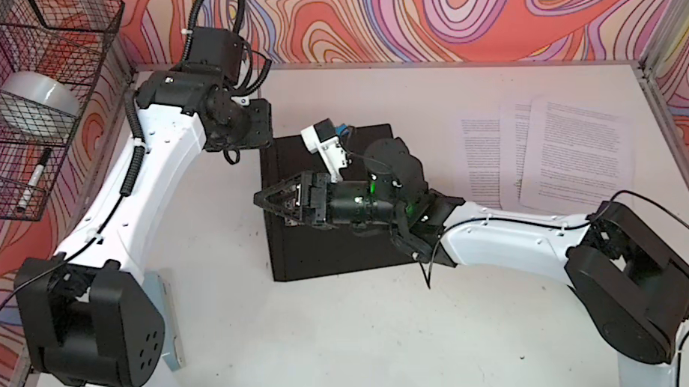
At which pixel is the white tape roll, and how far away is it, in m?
(51, 90), 0.757 m
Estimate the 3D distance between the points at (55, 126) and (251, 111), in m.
0.26
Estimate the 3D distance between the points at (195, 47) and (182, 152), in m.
0.16
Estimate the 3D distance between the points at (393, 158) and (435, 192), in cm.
9.7
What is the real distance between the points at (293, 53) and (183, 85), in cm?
68.8
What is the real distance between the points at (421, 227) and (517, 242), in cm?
13.9
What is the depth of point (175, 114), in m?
0.55
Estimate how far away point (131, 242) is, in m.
0.46
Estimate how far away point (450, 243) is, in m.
0.64
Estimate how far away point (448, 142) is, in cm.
110.4
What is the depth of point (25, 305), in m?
0.44
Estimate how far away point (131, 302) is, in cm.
44.3
